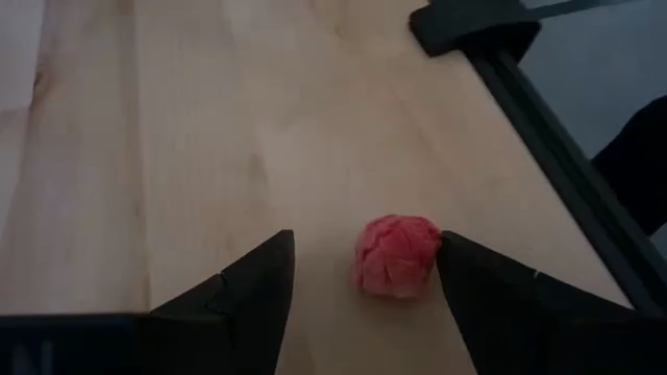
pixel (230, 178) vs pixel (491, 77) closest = pixel (230, 178)
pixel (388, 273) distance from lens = 9.7cm
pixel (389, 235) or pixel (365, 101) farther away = pixel (365, 101)
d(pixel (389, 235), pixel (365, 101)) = 7.1cm
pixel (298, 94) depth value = 14.9cm
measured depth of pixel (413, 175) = 13.0cm
